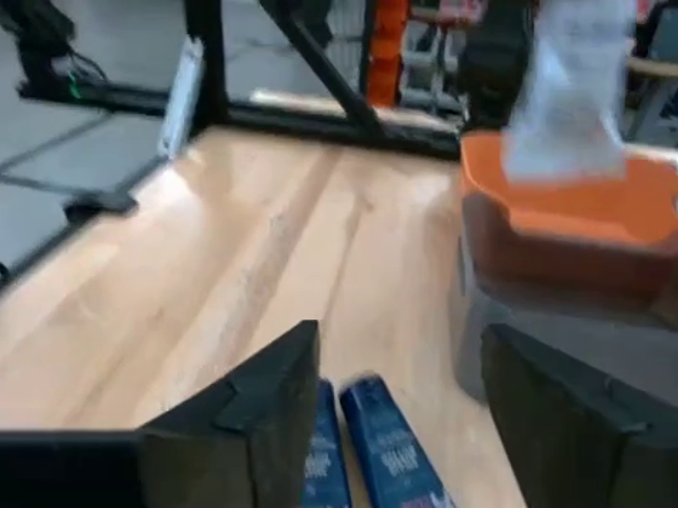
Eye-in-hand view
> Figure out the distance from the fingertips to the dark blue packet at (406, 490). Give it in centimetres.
14.6 cm.
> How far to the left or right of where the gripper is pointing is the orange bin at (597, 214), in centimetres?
Right by 24.2 cm.
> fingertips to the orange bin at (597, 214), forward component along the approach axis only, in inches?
14.5 in.
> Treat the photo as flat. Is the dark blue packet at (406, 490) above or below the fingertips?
Below.
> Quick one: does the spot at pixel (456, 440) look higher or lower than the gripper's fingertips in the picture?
Lower.
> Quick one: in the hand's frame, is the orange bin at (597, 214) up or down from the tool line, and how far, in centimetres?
Down by 6.9 cm.
